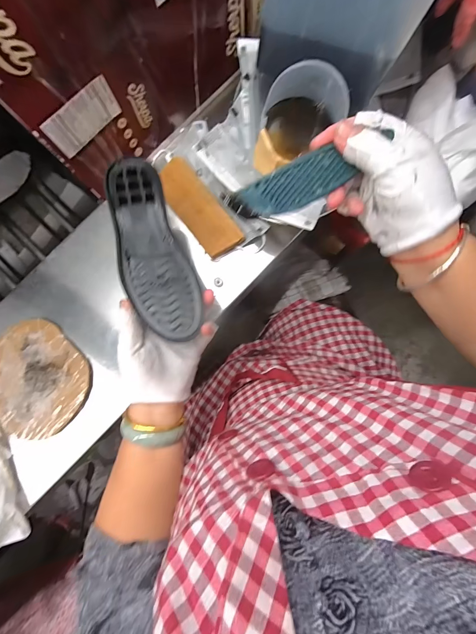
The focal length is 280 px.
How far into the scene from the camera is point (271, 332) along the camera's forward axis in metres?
0.55

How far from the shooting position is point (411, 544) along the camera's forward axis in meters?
0.16

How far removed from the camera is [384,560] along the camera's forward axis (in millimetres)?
174

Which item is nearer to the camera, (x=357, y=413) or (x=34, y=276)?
(x=357, y=413)

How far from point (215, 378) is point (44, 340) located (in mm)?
255

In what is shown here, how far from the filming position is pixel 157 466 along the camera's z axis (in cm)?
29.6

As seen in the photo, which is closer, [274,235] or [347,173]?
[347,173]

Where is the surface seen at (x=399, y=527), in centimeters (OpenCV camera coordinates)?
(9.6, 12.5, 16.5)

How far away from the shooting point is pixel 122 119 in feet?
1.08

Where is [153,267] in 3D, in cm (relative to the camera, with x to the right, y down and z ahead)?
(-8.9, -5.3, 29.6)

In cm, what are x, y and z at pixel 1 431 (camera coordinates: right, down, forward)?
(-32.3, 15.6, 38.1)

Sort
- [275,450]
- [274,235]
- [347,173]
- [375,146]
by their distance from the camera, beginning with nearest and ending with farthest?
1. [375,146]
2. [347,173]
3. [275,450]
4. [274,235]

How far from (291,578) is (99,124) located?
0.45 m

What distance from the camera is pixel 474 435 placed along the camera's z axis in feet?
0.64

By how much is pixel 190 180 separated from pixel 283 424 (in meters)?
0.34

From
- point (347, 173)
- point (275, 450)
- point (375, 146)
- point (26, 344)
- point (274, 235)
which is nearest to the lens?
point (375, 146)

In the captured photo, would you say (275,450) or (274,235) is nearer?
(275,450)

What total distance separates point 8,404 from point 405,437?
475 millimetres

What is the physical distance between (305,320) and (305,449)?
0.28 metres

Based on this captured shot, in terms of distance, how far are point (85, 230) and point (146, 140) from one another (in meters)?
0.16

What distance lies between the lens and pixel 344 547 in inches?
7.75

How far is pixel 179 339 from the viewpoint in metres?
0.29

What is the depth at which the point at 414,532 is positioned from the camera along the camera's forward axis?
6.33 inches
